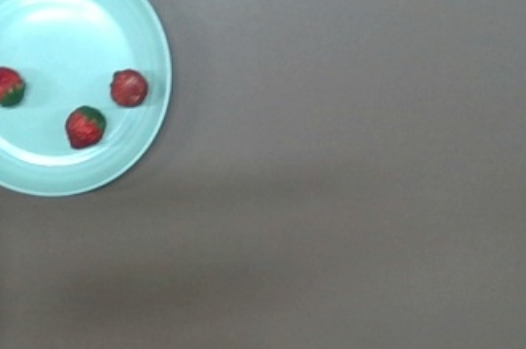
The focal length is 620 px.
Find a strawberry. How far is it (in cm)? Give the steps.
Location: (87, 124)
Opposite edges: (85, 106), (85, 146)
Span in the image = 146 - 106 = 40 px
Physical span: about 3.2 cm
Depth = focal length * physical span / span in the image = 620 * 3.2 / 40 = 49.6 cm
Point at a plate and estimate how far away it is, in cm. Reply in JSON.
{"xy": [55, 13], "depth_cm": 50.6}
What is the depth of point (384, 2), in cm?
50.9
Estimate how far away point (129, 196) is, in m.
0.547
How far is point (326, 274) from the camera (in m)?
0.566
